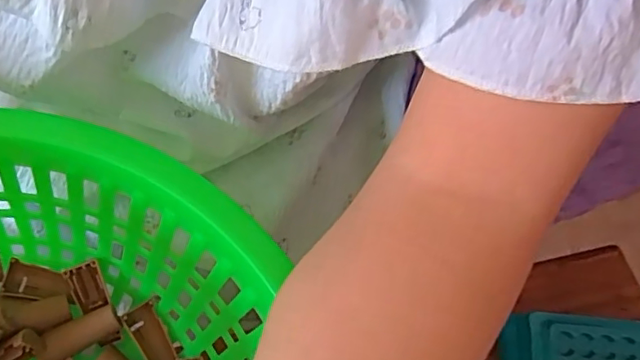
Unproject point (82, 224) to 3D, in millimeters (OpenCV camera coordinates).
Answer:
(-129, 24, 281)

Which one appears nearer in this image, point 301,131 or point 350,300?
point 350,300

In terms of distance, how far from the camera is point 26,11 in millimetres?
214

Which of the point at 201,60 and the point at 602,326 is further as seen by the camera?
the point at 602,326

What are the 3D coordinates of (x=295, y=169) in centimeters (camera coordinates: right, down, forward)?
(-1.7, -0.6, 33.4)

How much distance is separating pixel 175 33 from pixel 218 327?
153mm

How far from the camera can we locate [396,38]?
22.4cm

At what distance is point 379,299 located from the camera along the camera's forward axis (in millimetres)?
200

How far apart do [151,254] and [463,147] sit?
16.3 cm

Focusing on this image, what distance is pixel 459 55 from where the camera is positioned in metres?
0.205

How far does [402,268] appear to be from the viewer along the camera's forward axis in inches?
8.20

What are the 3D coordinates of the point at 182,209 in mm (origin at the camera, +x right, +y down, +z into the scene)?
(-64, 14, 245)

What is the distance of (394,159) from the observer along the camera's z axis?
234mm

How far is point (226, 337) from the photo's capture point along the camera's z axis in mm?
281

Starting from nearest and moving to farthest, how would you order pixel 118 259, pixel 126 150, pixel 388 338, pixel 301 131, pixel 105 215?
pixel 388 338 → pixel 126 150 → pixel 105 215 → pixel 118 259 → pixel 301 131

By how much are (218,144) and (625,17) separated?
0.645ft

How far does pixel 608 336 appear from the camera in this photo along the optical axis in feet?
1.148

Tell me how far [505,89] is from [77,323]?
242 millimetres

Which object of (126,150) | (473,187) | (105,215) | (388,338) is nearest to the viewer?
(388,338)

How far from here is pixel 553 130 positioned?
0.208m

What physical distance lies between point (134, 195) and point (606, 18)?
0.629 ft
